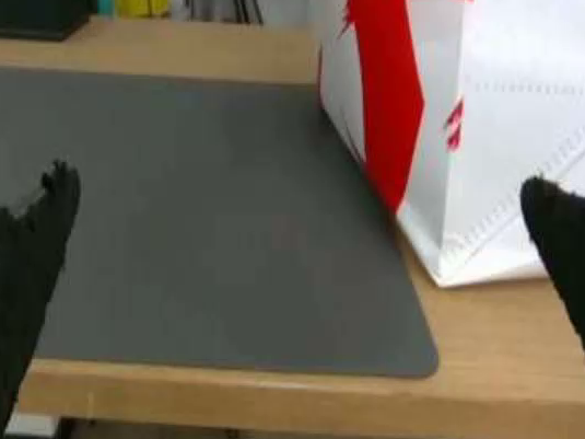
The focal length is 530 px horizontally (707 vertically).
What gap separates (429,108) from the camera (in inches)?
12.05

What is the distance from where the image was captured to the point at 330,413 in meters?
0.276

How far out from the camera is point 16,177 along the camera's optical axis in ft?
1.338

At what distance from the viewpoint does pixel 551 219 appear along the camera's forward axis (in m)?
0.118

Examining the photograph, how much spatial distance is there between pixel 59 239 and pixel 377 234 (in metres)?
0.289

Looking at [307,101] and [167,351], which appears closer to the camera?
[167,351]

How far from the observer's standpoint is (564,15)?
0.285 meters

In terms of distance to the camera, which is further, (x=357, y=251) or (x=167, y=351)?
(x=357, y=251)

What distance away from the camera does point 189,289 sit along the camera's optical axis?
326 mm

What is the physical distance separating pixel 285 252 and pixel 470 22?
160 millimetres

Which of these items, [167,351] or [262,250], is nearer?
[167,351]

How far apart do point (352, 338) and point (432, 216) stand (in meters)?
0.075

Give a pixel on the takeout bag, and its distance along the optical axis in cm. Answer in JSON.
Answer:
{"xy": [561, 12], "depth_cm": 28.4}

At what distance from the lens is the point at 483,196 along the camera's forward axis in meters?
0.313

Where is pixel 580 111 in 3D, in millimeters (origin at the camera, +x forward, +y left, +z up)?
(304, -162, 46)

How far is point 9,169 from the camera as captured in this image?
0.419 meters

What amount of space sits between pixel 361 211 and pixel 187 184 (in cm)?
14.0

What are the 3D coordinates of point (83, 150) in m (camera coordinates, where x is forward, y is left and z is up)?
(0.453, 0.185, 0.046)
